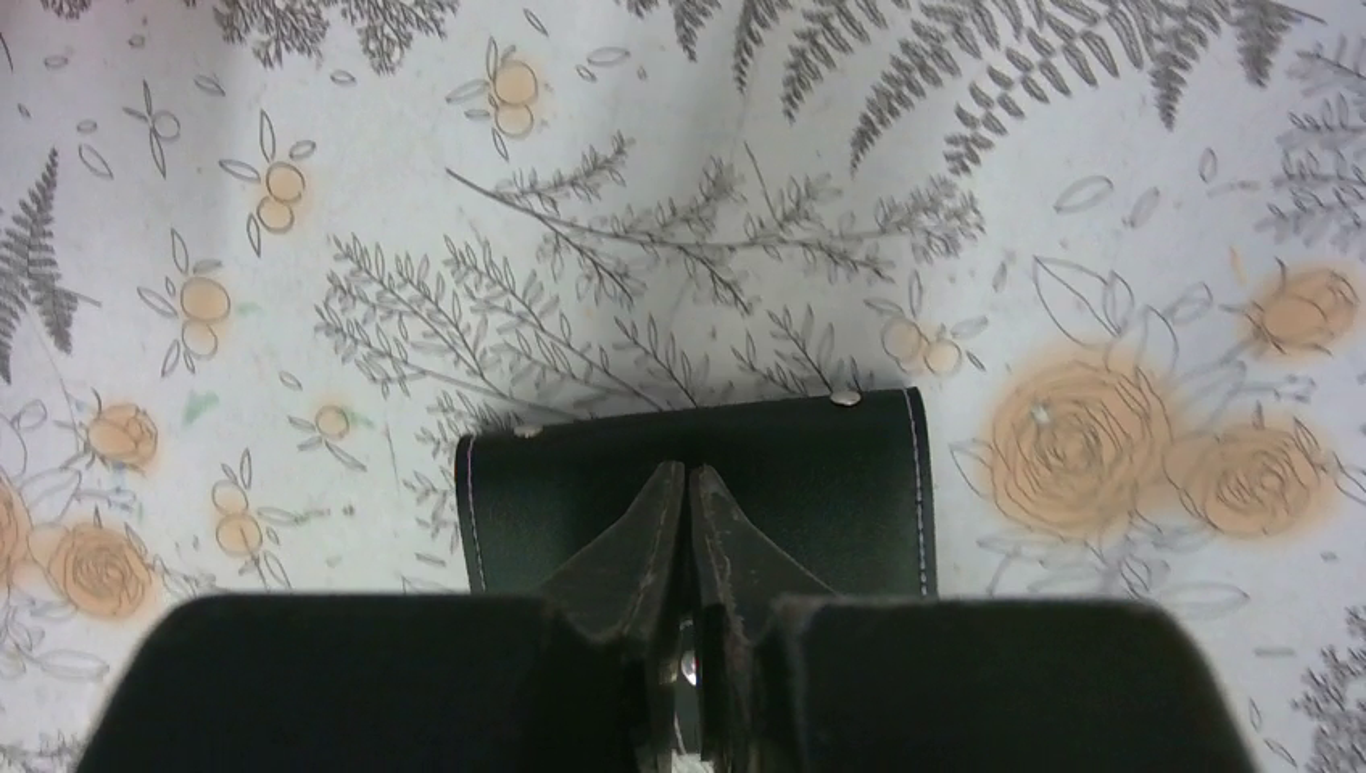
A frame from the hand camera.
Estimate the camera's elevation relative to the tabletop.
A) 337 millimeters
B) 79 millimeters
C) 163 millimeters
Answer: C) 163 millimeters
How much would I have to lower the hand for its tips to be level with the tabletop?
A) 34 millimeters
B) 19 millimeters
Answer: B) 19 millimeters
